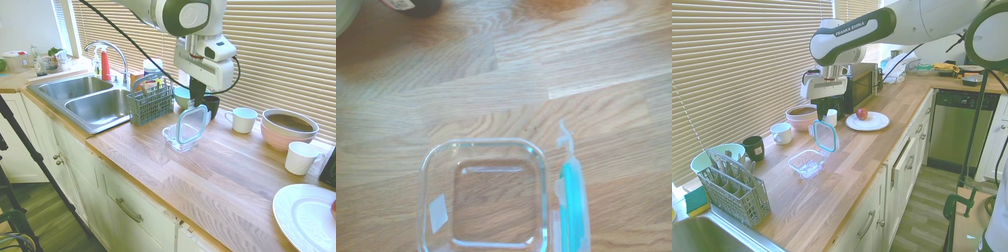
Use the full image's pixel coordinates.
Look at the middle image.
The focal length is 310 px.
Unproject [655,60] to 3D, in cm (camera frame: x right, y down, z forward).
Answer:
(16.3, -7.5, 35.2)

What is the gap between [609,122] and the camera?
34.7 cm

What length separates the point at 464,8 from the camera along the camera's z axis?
0.399 metres

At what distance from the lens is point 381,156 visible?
0.381m

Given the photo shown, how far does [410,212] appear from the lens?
14.34 inches

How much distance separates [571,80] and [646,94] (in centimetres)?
8.2

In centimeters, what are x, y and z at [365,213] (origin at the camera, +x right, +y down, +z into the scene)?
(-16.8, 10.0, 37.2)

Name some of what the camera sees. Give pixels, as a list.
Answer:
- lid [572, 209]

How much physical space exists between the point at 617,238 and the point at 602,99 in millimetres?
148

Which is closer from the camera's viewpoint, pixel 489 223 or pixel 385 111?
pixel 489 223

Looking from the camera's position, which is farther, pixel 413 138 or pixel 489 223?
pixel 413 138

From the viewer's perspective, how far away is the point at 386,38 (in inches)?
16.10

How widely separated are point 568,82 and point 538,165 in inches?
3.99

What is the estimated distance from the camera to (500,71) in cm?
37.7

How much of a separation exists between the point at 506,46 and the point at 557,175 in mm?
165

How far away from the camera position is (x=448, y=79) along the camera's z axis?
0.386 metres

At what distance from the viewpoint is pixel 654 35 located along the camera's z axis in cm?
35.7

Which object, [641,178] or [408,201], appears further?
[408,201]
